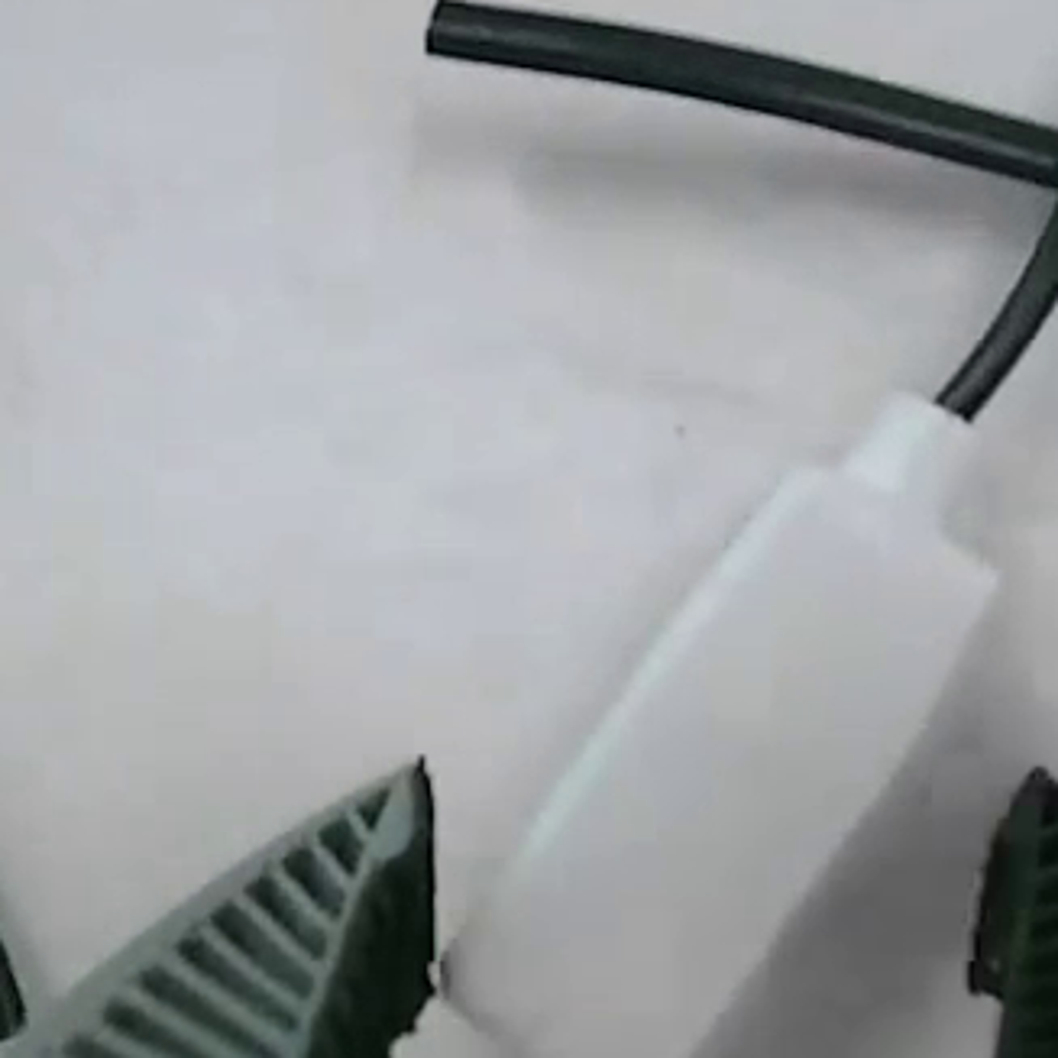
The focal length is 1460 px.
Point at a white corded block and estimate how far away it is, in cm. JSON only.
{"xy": [781, 706], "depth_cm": 12.7}
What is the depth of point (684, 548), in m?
0.151
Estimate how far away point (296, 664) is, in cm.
17.0
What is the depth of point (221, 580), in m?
0.173
